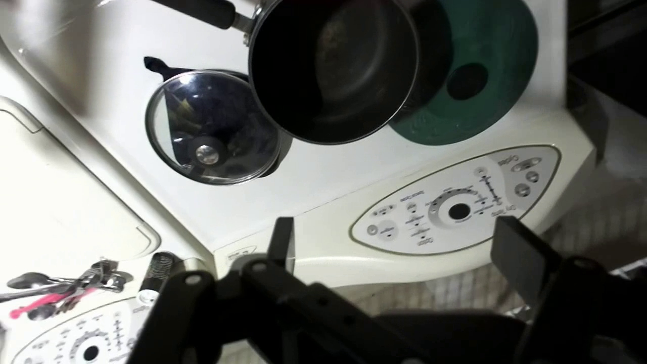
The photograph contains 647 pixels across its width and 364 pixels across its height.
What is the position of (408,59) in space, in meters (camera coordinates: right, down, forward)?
(0.096, -0.145, 0.430)

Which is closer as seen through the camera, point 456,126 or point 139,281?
point 456,126

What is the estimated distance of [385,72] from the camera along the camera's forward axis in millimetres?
501

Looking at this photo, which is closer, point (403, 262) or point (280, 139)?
point (280, 139)

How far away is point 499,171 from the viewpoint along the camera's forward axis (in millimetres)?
625

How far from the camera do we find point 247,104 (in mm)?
519

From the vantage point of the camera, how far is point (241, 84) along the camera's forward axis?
50.1cm

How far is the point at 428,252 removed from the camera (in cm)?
61.2

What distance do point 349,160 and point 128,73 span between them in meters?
0.34

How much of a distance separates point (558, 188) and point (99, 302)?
86.6 cm

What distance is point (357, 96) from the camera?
1.728ft

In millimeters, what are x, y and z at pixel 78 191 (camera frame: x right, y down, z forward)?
(-379, 12, 570)

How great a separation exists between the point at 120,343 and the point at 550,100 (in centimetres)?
88.9

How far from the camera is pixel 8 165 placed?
0.52 meters

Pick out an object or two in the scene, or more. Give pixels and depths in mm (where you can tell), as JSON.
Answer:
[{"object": "pot", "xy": [333, 71], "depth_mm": 517}, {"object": "green lid", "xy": [486, 55], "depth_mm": 533}, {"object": "cutlery", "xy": [90, 278], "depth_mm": 682}, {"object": "glass lid", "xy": [217, 123]}]

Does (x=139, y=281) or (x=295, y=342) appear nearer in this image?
(x=295, y=342)

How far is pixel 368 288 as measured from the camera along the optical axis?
2.177ft

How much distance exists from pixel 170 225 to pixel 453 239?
0.48 meters
